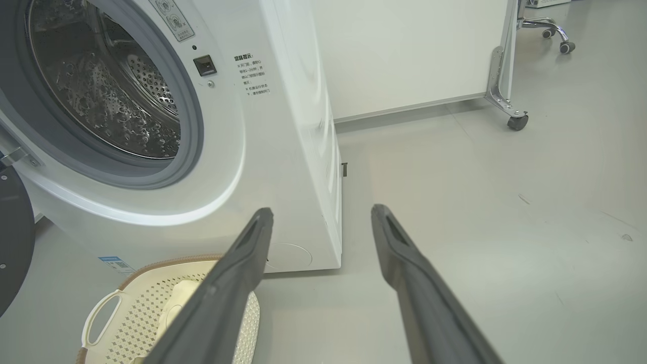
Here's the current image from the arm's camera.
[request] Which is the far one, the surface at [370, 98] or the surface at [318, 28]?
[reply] The surface at [370, 98]
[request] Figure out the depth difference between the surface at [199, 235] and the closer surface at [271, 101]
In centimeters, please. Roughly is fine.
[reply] 18 cm
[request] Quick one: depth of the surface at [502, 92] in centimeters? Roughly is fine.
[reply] 88 cm
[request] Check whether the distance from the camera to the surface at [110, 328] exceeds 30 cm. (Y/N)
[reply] Y
